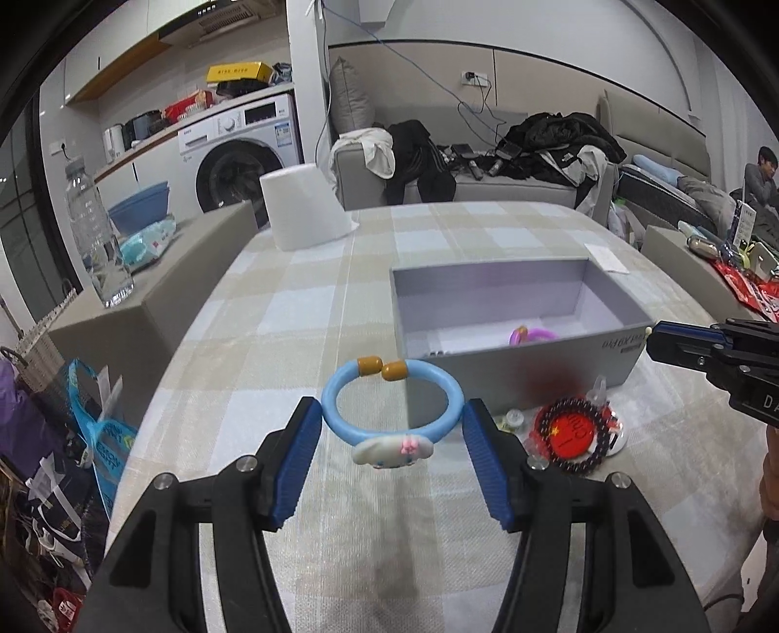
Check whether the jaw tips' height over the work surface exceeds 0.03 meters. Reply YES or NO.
YES
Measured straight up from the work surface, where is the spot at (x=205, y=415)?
approximately 0.000 meters
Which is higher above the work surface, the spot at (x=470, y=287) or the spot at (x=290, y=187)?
the spot at (x=290, y=187)
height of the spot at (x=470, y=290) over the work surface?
approximately 0.037 meters
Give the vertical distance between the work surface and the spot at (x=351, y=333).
approximately 0.000 meters
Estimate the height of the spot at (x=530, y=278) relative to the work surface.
approximately 0.045 meters
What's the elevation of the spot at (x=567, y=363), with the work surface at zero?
approximately 0.042 meters
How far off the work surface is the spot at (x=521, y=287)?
approximately 0.036 meters
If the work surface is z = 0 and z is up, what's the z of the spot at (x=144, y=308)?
approximately 0.036 meters
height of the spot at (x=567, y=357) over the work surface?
approximately 0.048 meters
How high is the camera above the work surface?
approximately 0.167 meters
